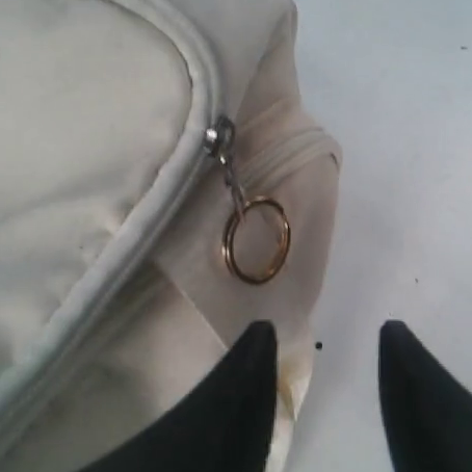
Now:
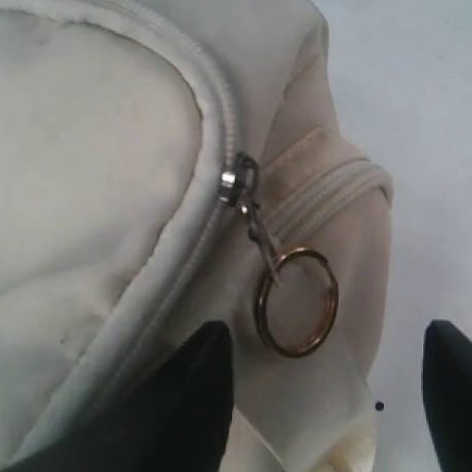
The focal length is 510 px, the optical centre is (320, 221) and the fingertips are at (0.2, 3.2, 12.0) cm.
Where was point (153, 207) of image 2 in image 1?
[151, 151]
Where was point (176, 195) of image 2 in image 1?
[169, 144]
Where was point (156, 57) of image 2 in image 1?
[157, 31]
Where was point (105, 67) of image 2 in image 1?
[114, 38]
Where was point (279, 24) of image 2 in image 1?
[256, 11]
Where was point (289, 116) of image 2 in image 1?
[260, 88]
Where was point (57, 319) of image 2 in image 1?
[75, 232]
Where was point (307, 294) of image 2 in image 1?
[265, 235]
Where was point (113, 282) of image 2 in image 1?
[120, 205]
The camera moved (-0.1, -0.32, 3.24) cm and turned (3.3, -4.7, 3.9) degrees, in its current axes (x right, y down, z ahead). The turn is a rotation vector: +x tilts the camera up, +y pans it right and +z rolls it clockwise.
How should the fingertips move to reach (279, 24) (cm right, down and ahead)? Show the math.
In image 1: (256, 11)
Lens distortion: small
Corrected for the turn = (256, 11) rotated by (-3.3, 4.7, -3.9) degrees = (286, 49)
Disparity in y = 49 − 24 = 25 px
Pixels from centre = 49 − 221 = -172 px
Depth = (focal length × move down − pixels from centre × move ahead) / disparity = (510 × (-0.32) − (-172) × 3.24) / 25 = (-163.2 − (-557.28)) / 25 = 394.08 / 25 = 15.8 cm
Right of the camera = (x − centre x) × depth / focal length = (279 − 320) × 15.8 / 510 = -1.3 cm
Down from the camera = (y − centre y) × depth / focal length = (24 − 221) × 15.8 / 510 = -6.1 cm
Offset = (right, down, depth) − fingertips = (-1.3, -6.1, 15.8) − (0.2, 3.2, 12.0) = (-1.5, -9.3, 3.8) cm
Between the fingers? no
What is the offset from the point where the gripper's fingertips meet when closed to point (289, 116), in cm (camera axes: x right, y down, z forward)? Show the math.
In image 1: (260, 88)
Lens distortion: small
Corrected for the turn = (260, 88) rotated by (-3.3, 4.7, -3.9) degrees = (295, 123)
Disparity in y = 123 − 116 = 7 px, too small to triangulate
Depth ≈ 15.3 cm
Right of the camera = (x − centre x) × depth / focal length = (289 − 320) × 15.3 / 510 = -0.9 cm
Down from the camera = (y − centre y) × depth / focal length = (116 − 221) × 15.3 / 510 = -3.1 cm
Offset = (right, down, depth) − fingertips = (-0.9, -3.1, 15.3) − (0.2, 3.2, 12.0) = (-1.1, -6.3, 3.3) cm
Between the fingers? no
